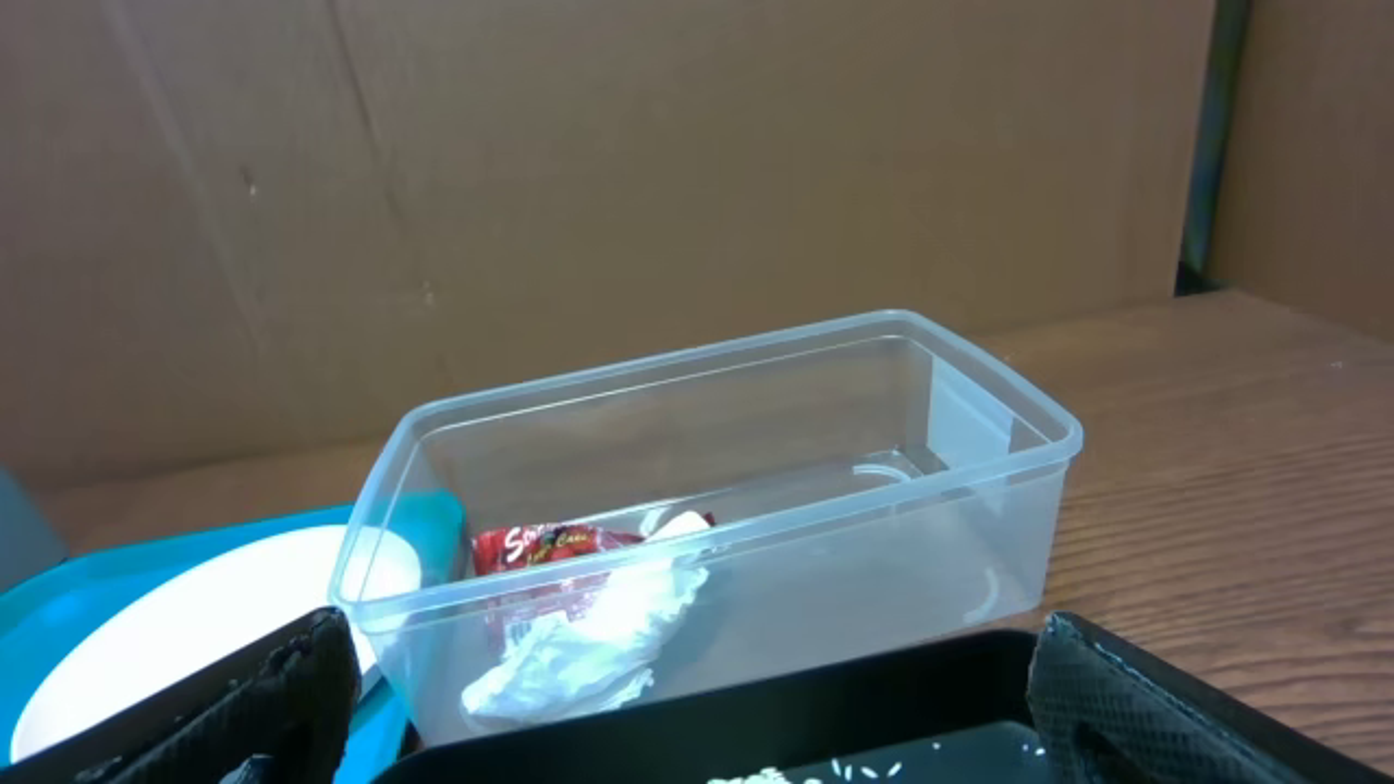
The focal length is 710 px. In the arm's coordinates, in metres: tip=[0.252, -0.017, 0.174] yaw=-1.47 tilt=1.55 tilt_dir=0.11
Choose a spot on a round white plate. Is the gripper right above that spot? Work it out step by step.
Round white plate: pixel (258, 586)
Spot straight below the gripper: below the picture
Offset right in the picture ≈ -0.292 m
Offset up in the picture ≈ 0.256 m
Picture right, in the arm's axes = (cos(yaw), sin(yaw)) = (cos(-1.47), sin(-1.47)) = (0.101, -0.995)
Picture up, in the arm's axes = (-sin(yaw), cos(yaw)) = (0.995, 0.101)
Move = offset right × picture right + offset up × picture up = -0.292 × (0.101, -0.995) + 0.256 × (0.995, 0.101) = (0.225, 0.316) m
New position = tip + move = (0.252, -0.017) + (0.225, 0.316) = (0.477, 0.299) m
Length of the move = √(0.225² + 0.316²) = 0.388 m
Lined up (within 0.02 m)? 0.388 ≥ 0.02, so no
